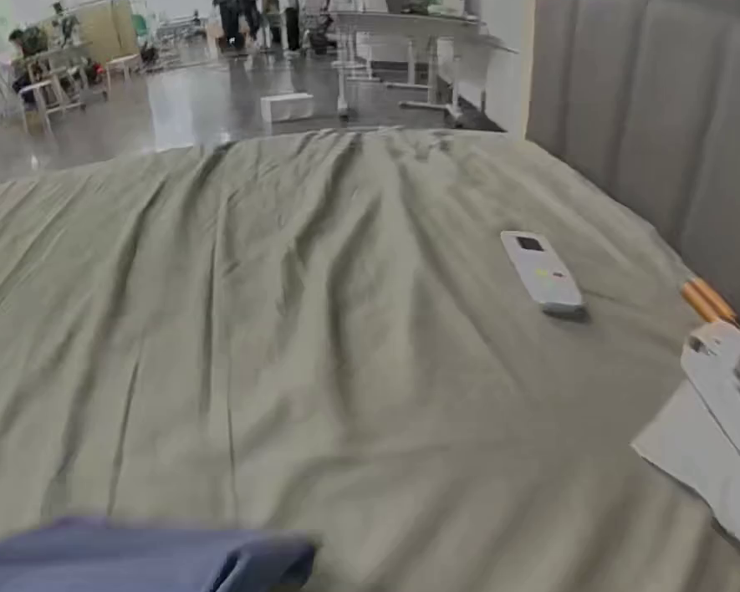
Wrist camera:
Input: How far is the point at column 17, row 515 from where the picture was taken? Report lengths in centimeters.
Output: 20.9 centimeters
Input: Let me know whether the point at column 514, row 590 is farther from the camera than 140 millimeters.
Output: yes
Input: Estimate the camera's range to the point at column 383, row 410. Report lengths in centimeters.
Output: 31.8 centimeters
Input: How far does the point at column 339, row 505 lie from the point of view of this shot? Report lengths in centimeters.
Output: 25.2 centimeters
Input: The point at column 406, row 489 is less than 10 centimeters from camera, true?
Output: no
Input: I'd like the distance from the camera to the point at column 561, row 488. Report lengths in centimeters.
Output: 27.8 centimeters
